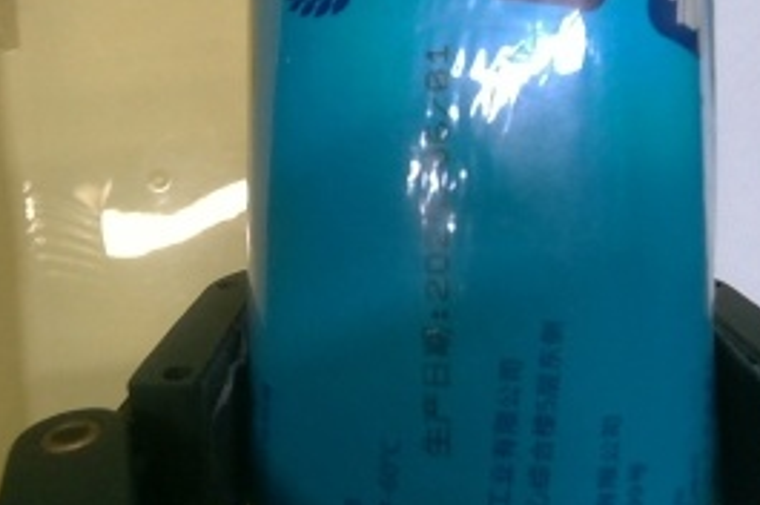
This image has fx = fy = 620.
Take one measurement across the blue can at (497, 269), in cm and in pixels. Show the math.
Real size: about 5.3 cm
Endpoints: (253, 269), (709, 269)
Apparent size = 709 - 253 = 456 px
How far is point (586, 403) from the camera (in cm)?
6.3
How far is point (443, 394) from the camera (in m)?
0.06
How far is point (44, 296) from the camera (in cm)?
30.1
